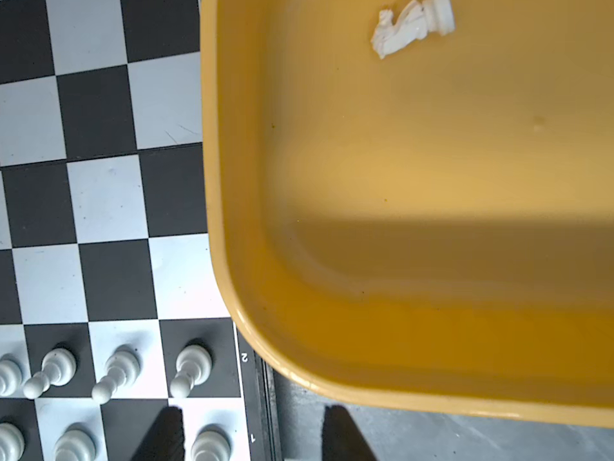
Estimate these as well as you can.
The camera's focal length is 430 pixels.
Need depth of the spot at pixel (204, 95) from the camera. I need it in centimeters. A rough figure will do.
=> 13
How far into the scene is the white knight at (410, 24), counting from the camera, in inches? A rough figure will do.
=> 7
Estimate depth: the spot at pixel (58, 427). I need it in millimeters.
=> 211
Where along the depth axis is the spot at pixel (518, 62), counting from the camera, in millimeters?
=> 182
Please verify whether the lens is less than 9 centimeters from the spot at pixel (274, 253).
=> no
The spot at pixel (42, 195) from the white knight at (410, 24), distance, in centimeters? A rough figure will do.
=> 18
